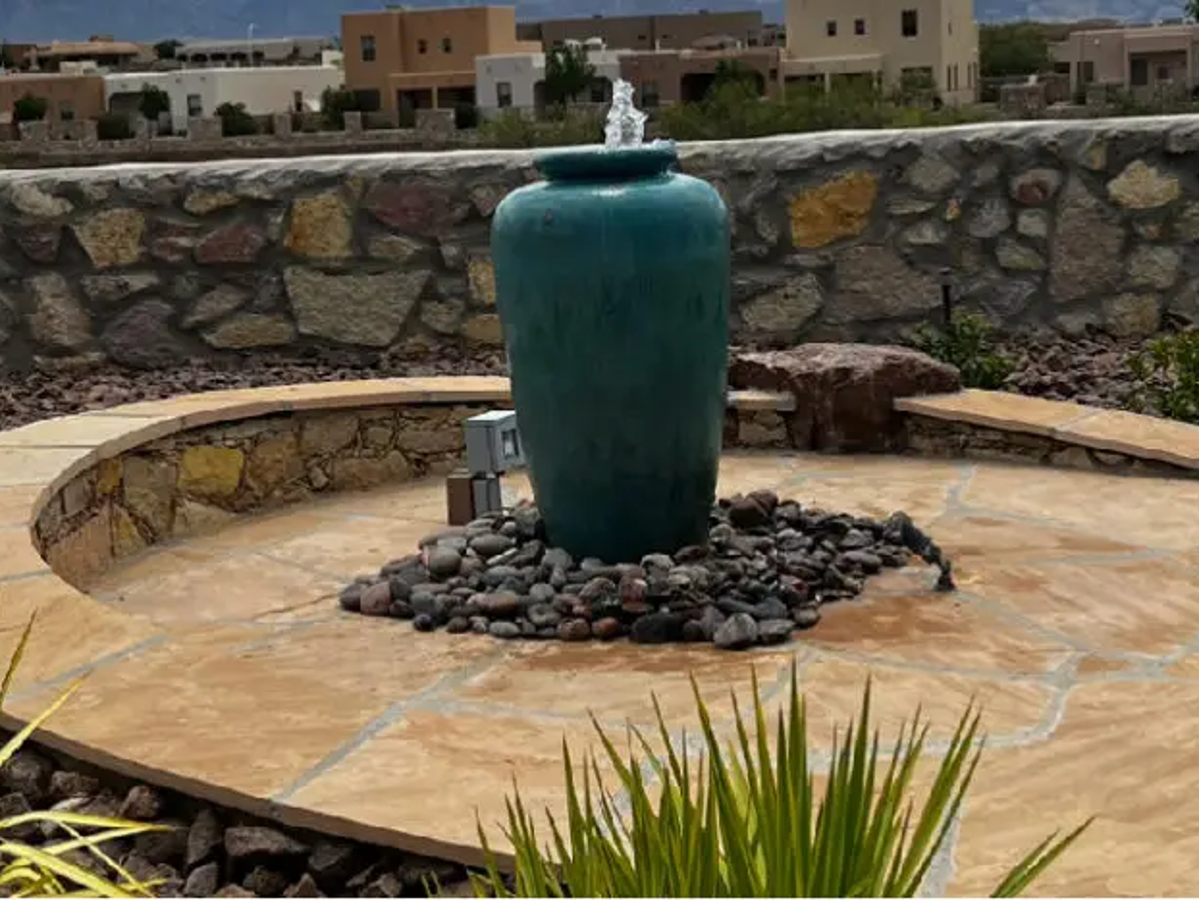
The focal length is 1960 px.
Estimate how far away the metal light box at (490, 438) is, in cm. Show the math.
Edges: (493, 410), (493, 475)
Real size ≈ 19.2 cm
Size in pixels = 475 − 410 = 65 px
Depth = focal length × real size / size in pixels = 1960 × 19.2 / 65 = 579.0 cm
